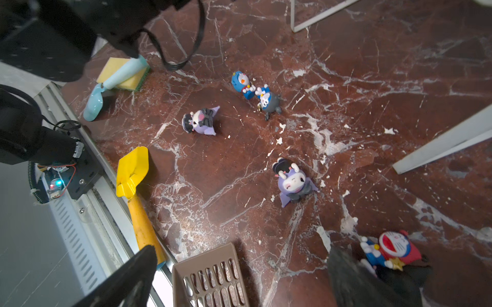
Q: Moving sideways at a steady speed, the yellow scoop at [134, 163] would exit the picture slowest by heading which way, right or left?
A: Right
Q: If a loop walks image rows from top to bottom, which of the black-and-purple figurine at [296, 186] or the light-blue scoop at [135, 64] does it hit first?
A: The light-blue scoop
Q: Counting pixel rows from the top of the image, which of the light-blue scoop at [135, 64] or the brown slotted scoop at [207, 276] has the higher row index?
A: The brown slotted scoop
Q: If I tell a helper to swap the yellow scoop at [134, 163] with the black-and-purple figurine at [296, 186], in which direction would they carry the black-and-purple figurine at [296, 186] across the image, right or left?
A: Left
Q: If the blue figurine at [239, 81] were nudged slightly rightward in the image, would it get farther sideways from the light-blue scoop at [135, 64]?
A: Yes
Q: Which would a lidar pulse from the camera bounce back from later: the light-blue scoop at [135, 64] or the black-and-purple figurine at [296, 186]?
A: The light-blue scoop
